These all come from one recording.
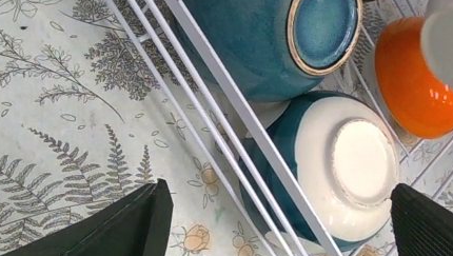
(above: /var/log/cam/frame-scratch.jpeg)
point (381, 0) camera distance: 45 cm
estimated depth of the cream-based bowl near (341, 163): 27 cm
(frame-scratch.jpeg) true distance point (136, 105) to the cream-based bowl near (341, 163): 14 cm
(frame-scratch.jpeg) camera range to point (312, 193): 26 cm
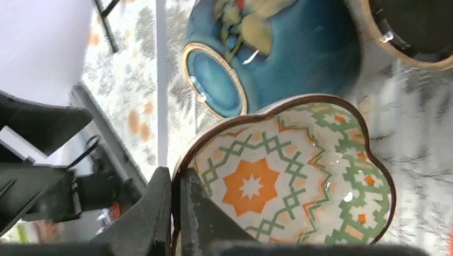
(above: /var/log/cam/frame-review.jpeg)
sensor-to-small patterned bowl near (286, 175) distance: 17 cm
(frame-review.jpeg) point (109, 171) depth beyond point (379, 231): 45 cm
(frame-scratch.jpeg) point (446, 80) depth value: 27 cm
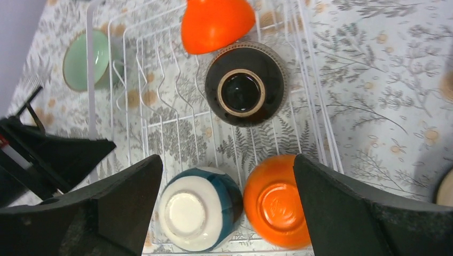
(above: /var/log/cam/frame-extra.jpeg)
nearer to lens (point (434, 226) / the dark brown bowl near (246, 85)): point (434, 226)
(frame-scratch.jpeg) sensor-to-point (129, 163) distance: 30 cm
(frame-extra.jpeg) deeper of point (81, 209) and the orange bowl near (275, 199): the orange bowl near (275, 199)
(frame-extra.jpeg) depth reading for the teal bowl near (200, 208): 27 cm
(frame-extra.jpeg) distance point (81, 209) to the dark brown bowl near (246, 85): 21 cm
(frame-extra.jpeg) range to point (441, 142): 27 cm
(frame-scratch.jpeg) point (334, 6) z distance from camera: 25 cm
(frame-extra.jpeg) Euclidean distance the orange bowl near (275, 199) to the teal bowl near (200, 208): 9 cm
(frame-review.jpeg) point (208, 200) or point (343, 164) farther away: point (343, 164)
